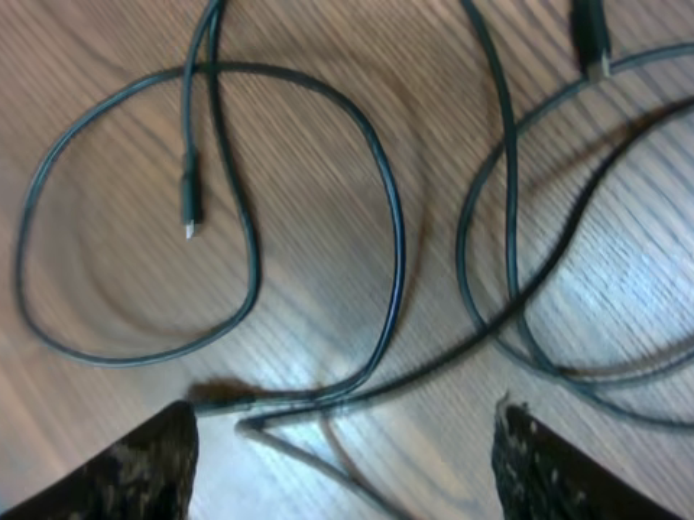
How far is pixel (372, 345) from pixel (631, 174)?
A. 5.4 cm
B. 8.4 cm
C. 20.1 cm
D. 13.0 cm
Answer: D
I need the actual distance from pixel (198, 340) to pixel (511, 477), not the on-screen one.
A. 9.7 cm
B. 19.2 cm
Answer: B
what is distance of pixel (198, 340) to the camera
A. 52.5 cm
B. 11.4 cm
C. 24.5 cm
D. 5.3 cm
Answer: C
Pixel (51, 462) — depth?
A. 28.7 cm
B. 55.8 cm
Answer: A
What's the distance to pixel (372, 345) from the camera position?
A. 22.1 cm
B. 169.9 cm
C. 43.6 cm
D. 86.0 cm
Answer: A
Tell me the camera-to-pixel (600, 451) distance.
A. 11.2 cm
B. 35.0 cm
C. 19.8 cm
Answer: C
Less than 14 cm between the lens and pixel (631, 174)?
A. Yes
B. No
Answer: B
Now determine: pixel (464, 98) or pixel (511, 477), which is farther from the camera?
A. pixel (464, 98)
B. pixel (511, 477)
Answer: A
